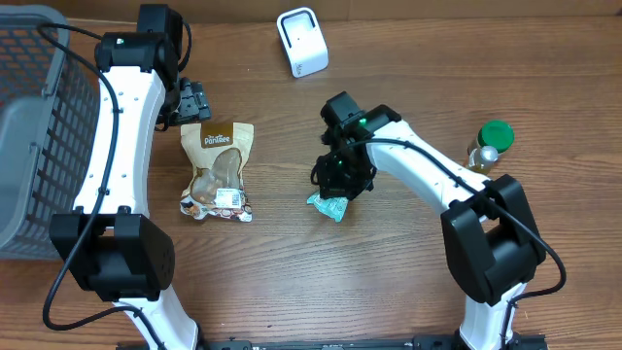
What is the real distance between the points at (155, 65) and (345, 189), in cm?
39.2
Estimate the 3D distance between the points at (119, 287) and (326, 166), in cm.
41.1
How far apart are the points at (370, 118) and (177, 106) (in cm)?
29.3
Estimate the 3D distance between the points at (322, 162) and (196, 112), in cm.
23.4
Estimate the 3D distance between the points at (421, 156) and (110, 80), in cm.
37.9
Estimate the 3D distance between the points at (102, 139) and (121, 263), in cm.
13.6
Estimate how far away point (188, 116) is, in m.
0.704
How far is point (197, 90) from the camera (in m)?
0.744
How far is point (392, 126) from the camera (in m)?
0.614
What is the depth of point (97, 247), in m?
0.491
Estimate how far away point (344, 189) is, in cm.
78.4
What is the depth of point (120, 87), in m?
0.500
